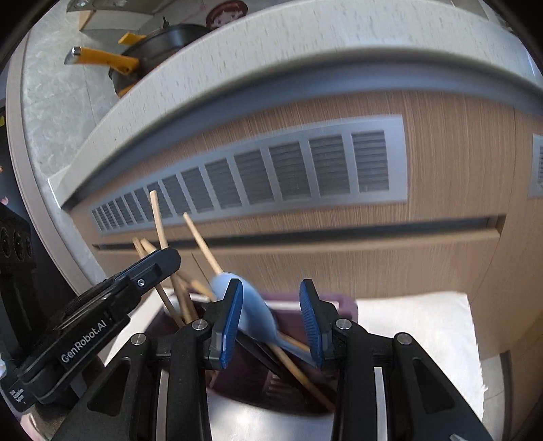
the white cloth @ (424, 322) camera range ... 17.7 centimeters
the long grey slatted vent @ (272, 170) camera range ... 19.4 centimeters
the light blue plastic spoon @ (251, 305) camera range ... 13.9 centimeters
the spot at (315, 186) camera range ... 19.0 centimeters
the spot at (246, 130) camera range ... 17.8 centimeters
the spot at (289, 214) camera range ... 21.5 centimeters
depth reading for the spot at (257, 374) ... 18.8 centimeters
